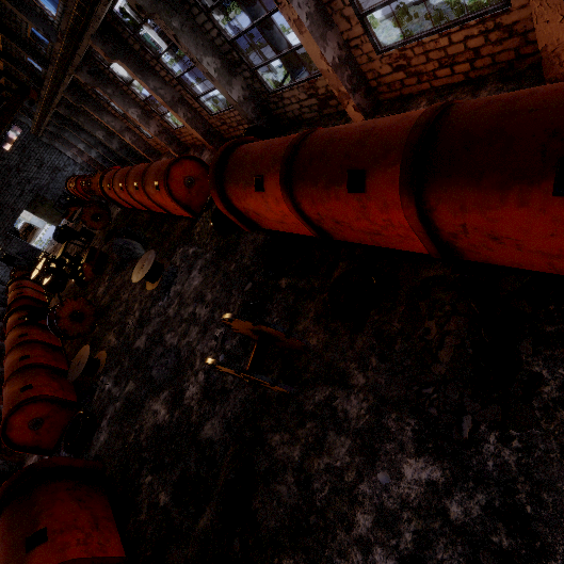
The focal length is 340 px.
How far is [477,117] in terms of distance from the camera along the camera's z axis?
4.68m

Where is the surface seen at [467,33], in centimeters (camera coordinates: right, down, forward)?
(377, -509, 721)

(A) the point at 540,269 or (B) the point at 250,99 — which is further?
(B) the point at 250,99

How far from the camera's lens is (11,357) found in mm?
15289

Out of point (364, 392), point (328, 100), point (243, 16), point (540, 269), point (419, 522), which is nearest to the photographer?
point (419, 522)

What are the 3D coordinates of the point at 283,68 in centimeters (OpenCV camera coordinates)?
(0, -1093, 1744)

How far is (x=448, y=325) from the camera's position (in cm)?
566

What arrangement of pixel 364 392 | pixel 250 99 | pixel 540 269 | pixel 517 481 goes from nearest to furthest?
pixel 517 481 → pixel 540 269 → pixel 364 392 → pixel 250 99

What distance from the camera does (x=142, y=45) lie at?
42.6ft

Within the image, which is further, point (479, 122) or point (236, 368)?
point (236, 368)

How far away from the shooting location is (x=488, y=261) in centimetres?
577

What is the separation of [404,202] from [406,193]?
6.0 inches

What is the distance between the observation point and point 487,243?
5.30m

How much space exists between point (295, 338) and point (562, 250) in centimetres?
398

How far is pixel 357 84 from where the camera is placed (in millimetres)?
9239

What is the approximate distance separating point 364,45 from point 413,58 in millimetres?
1240

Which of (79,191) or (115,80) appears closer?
(115,80)

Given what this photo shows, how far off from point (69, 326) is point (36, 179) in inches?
1229

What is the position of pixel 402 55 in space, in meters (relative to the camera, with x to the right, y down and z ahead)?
(2.85, -5.41, 8.32)

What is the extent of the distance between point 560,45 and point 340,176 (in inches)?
161

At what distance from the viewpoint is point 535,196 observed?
13.8ft

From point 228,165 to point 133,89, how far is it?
38.6ft

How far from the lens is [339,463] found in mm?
5839
